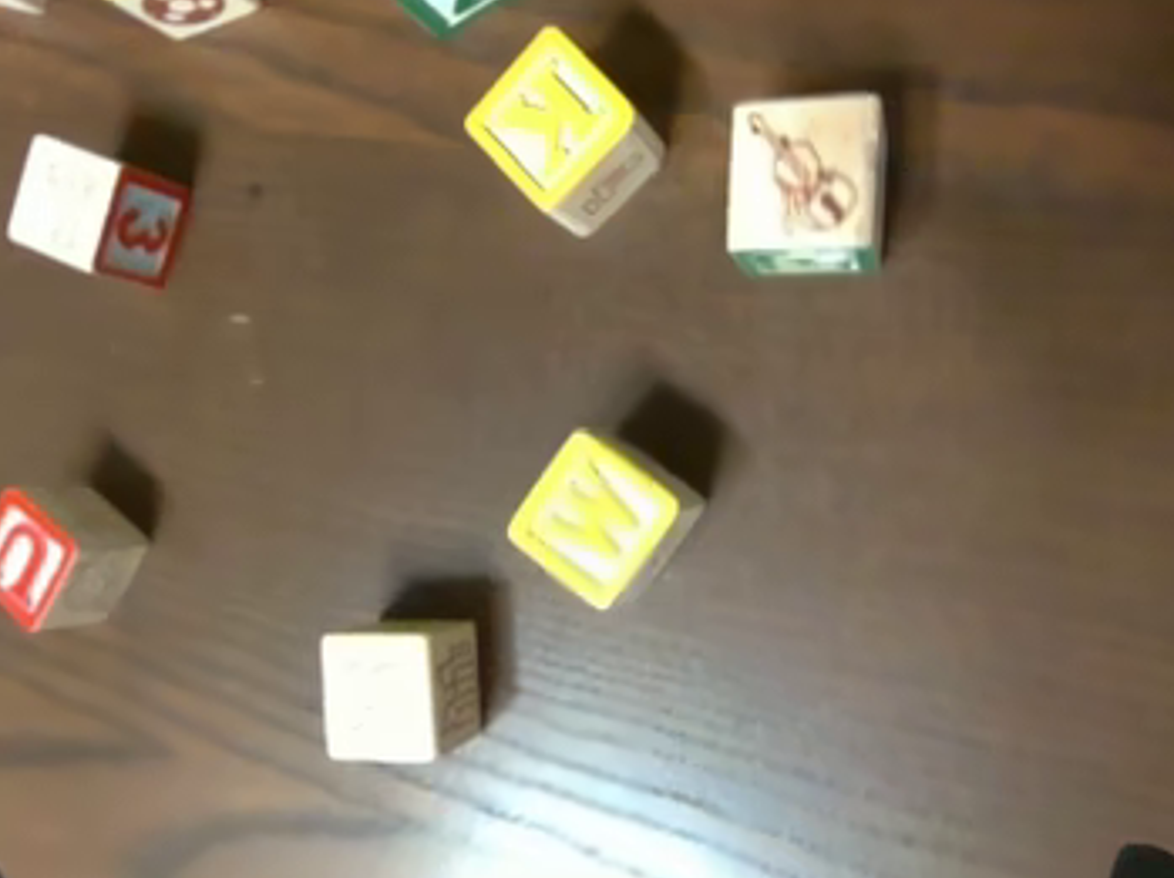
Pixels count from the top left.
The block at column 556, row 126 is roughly 4.0 cm across.
